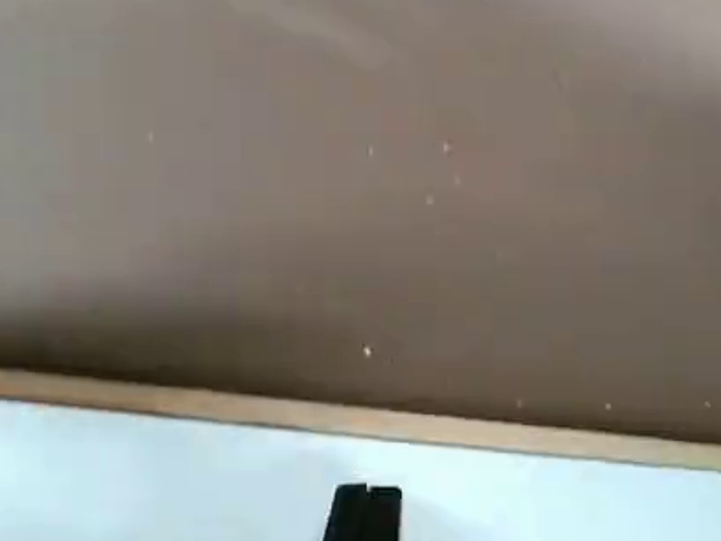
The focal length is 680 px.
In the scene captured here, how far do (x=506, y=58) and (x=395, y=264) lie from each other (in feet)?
0.220

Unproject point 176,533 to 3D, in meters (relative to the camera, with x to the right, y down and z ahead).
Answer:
(-0.059, 0.084, 0.221)

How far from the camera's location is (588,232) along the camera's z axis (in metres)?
0.193

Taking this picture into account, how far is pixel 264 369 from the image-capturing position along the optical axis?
0.229 meters

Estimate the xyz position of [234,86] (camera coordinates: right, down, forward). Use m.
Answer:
(-0.032, -0.048, 0.180)

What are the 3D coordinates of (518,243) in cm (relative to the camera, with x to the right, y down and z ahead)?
(4.7, -0.8, 19.7)

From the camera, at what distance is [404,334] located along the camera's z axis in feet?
0.713

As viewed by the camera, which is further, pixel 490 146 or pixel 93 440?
pixel 93 440

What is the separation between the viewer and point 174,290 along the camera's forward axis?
0.215 m

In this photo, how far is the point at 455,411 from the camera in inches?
9.23

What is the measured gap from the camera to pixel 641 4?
16.0 centimetres

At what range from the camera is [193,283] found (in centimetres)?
21.3

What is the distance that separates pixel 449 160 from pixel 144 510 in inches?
5.87

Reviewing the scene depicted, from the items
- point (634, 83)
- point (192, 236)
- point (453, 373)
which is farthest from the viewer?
point (453, 373)

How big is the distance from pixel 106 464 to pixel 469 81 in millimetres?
171

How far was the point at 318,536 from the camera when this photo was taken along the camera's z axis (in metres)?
0.226

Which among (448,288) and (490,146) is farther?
(448,288)

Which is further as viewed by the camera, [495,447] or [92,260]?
[495,447]

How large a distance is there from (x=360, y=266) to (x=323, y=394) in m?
0.054

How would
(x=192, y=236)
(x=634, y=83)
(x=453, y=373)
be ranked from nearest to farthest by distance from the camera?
(x=634, y=83) → (x=192, y=236) → (x=453, y=373)

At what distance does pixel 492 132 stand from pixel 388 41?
36 mm

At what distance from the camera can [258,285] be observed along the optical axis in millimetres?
211

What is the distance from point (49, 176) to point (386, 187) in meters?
0.095
